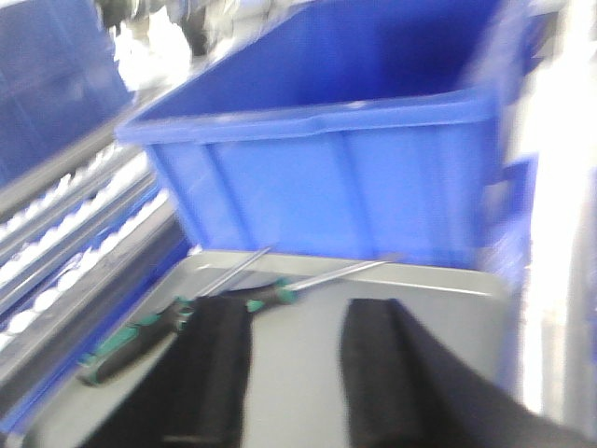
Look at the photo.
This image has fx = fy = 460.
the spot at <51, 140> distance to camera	98.6cm
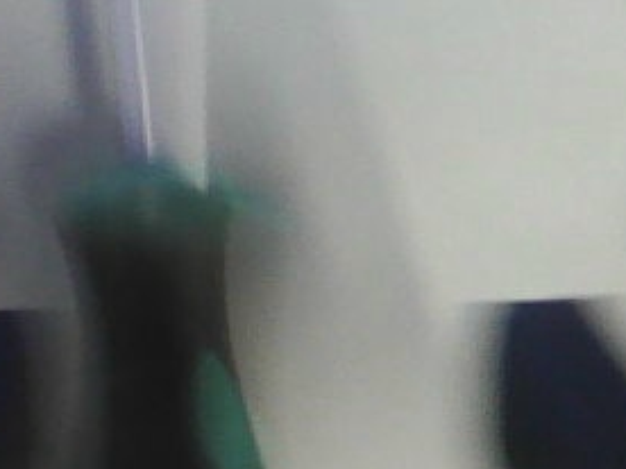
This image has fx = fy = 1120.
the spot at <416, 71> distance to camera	21.4cm
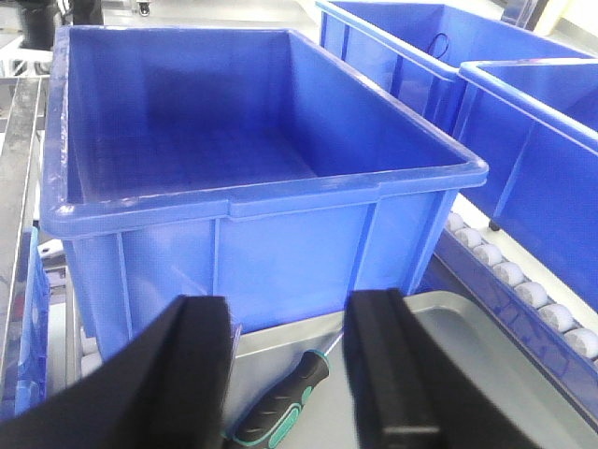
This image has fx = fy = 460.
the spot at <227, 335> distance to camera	9.8cm
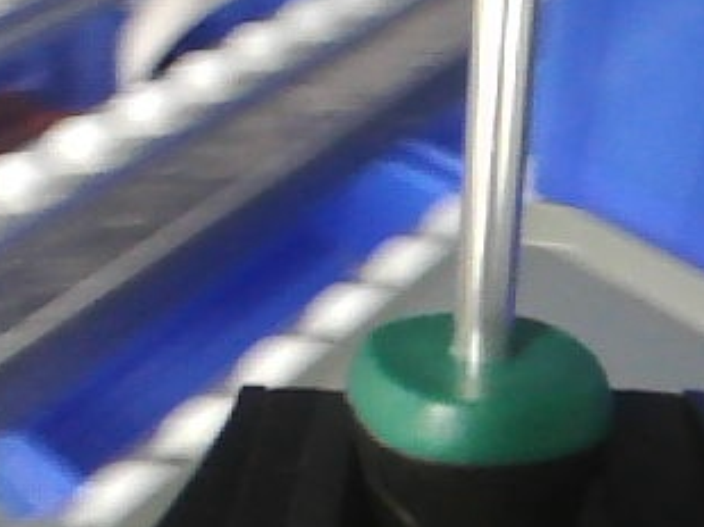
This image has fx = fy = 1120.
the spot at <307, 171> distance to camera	50.3cm
